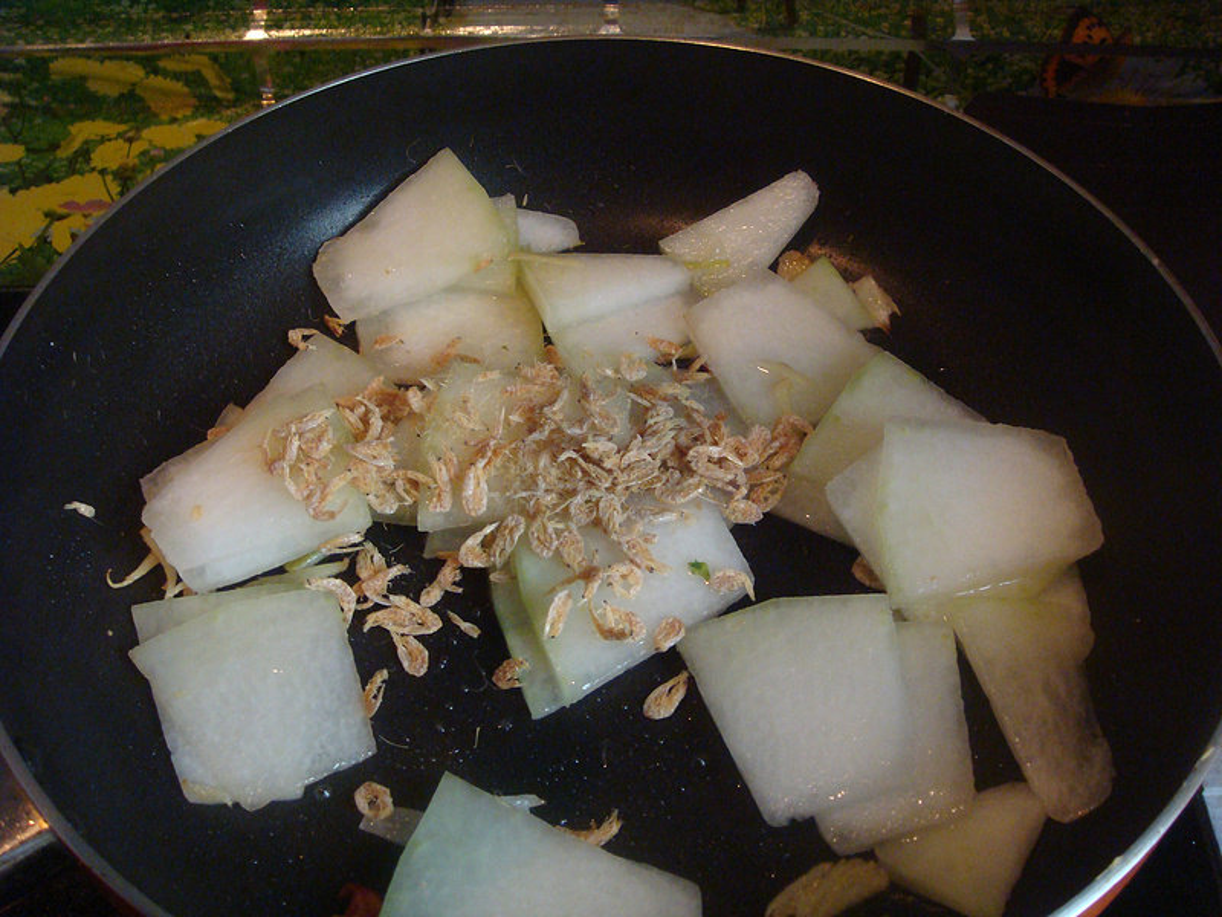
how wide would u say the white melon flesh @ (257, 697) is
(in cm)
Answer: 5
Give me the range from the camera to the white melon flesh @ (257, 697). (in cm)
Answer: 28
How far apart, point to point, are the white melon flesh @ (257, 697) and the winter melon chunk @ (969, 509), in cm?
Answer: 16
